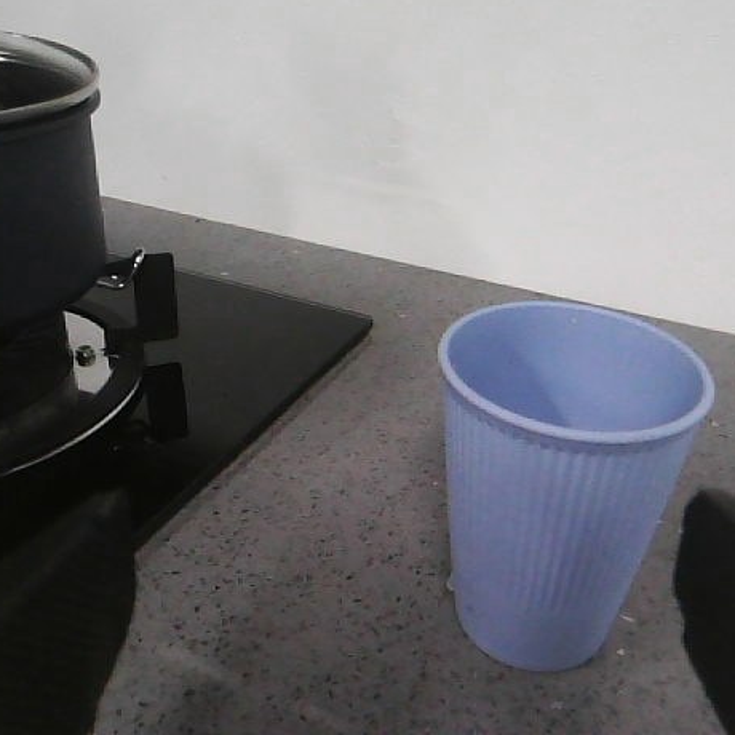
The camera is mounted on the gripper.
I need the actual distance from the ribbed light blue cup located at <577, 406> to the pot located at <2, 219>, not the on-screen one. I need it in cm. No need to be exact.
23 cm or so.
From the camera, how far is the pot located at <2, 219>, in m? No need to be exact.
Approximately 0.30 m.
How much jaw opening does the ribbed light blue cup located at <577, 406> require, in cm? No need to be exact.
Maybe 7 cm.
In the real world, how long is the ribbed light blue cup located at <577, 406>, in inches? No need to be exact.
Maybe 5 in.
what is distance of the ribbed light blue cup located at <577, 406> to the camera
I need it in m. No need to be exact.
Its depth is about 0.29 m.
